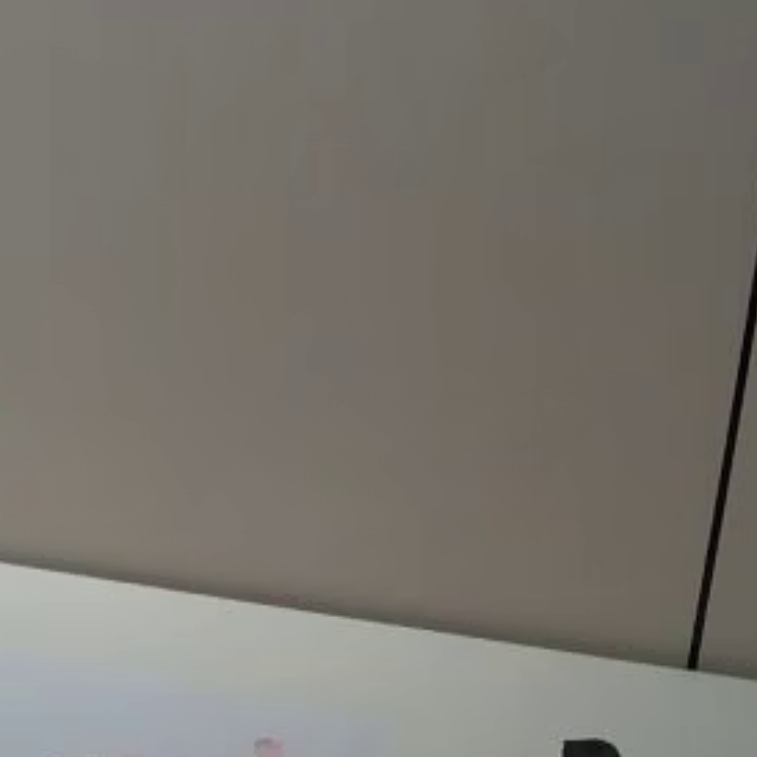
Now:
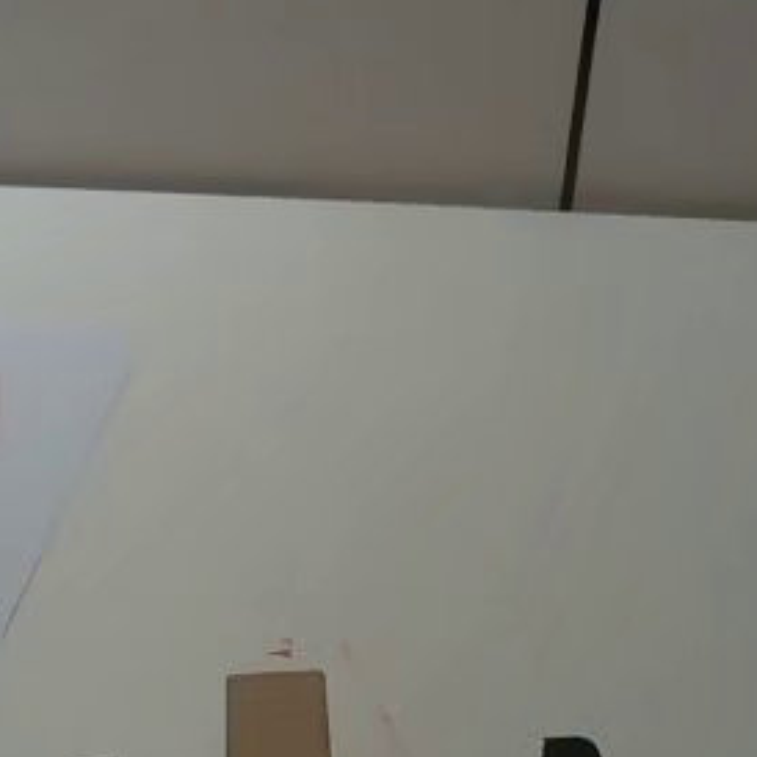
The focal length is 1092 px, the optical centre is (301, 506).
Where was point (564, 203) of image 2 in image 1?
[692, 662]
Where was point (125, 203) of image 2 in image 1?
[368, 628]
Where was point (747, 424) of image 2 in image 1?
out of view
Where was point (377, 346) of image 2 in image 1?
[554, 753]
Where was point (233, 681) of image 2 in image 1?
out of view
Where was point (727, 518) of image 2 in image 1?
out of view
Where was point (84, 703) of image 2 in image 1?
out of view
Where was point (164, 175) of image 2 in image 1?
[396, 611]
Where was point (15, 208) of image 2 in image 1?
[289, 623]
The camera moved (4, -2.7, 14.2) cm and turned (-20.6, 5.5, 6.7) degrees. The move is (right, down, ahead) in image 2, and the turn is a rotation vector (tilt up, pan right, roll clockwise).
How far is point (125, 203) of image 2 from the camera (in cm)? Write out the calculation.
In image 1: (368, 628)
Lens distortion: small
Corrected for the turn = (368, 628) rotated by (20.6, -5.5, -6.7) degrees = (253, 227)
Parallax in x = 253 - 125 = 128 px
Pixels from centre = 253 - 301 = -48 px
Depth = (focal length * move right - pixels from centre * move ahead) / parallax = (1092 * 4 - (-48) * 14.2) / 128 = (4368 - (-681.6)) / 128 = 5049.6 / 128 = 39.5 cm
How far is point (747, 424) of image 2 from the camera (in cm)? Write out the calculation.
In image 1: out of view, so can't triangulate
Estimated depth ~ 30.2 cm
